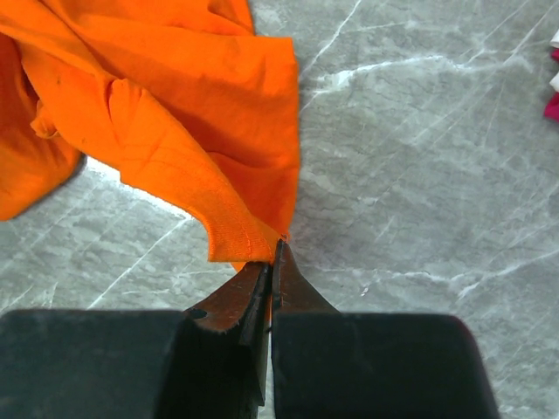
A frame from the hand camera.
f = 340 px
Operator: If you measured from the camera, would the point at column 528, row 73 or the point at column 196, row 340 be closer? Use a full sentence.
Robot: Of the point at column 528, row 73 and the point at column 196, row 340, the one in front from the camera's view is the point at column 196, row 340.
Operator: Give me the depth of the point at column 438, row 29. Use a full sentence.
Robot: From where the picture was taken, the point at column 438, row 29 is about 27.0 cm away.
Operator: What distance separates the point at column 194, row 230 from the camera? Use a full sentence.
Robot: Along the camera's viewing axis, the point at column 194, row 230 is 31.1 cm out.
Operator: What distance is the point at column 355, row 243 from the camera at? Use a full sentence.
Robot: Along the camera's viewing axis, the point at column 355, row 243 is 30.5 cm out.
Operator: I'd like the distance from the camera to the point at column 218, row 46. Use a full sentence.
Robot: Measured from the camera, the point at column 218, row 46 is 25.8 cm away.
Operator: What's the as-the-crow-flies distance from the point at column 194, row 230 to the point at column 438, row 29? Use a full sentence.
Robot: distance from the point at column 194, row 230 to the point at column 438, row 29 is roughly 26.4 cm
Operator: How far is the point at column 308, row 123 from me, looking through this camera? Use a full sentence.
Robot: Looking through the camera, the point at column 308, row 123 is about 28.8 cm away.
